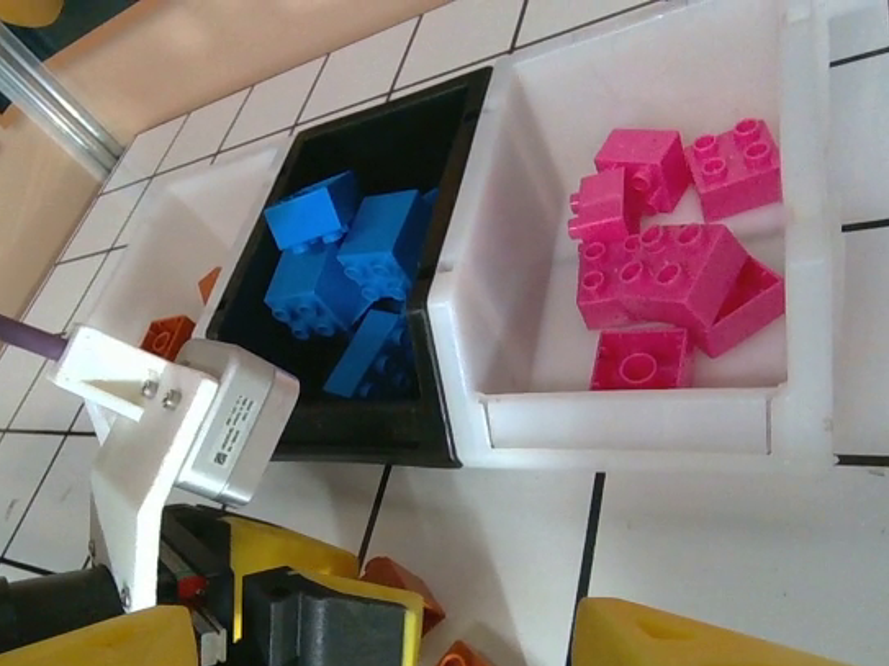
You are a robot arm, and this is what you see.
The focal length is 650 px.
From the wrist camera's view, if the gripper slides left, is it moving toward or away from the pink lego located at (735, 167)?
Away from
For someone behind the camera facing the same way, is the pink brick located at (649, 154) on their right-hand side?
Yes
